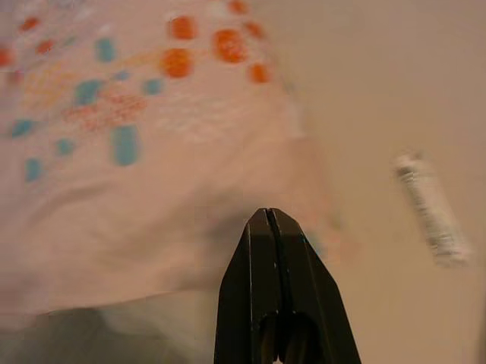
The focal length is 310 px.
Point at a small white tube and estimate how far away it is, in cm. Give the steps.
Pixel: (433, 208)
Edge pixels: (407, 152), (458, 265)
Span in pixels = √((458 − 407)² + (265 − 152)²) = 124 px
Real span ≈ 15.3 cm
Depth = focal length × real span ÷ span in pixels = 310 × 15.3 ÷ 124 = 38.2 cm
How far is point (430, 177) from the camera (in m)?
0.406
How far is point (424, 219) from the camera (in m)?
0.379
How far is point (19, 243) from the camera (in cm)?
25.5
